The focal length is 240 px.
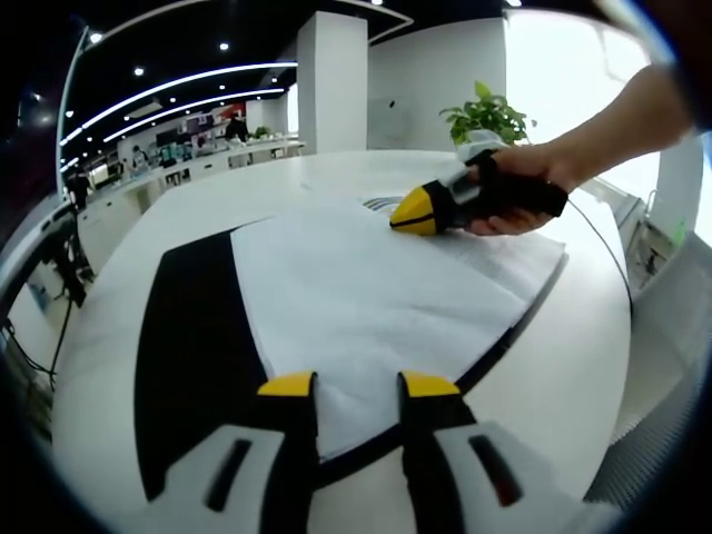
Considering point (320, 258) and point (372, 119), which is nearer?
point (320, 258)

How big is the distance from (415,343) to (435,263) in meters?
0.093

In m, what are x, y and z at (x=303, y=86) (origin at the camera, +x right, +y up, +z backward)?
(-0.716, 2.326, -2.301)

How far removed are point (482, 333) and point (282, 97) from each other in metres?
7.605

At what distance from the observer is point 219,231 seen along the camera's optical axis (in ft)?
0.960

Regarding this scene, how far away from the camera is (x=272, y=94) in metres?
5.121

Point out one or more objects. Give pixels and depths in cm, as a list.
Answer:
- blank page (368, 289): 18.3 cm

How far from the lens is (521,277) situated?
0.603 ft

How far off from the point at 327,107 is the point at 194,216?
2.654m

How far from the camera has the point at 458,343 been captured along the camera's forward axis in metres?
0.136

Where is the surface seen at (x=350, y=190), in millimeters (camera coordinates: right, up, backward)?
(-15, 144, -431)

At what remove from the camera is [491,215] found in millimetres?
214

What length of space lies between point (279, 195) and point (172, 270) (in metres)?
0.263

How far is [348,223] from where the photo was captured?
28.5 centimetres

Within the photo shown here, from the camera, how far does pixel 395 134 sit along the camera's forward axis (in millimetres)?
3100

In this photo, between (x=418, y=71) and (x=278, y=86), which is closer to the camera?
(x=418, y=71)

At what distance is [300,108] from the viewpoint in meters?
2.516
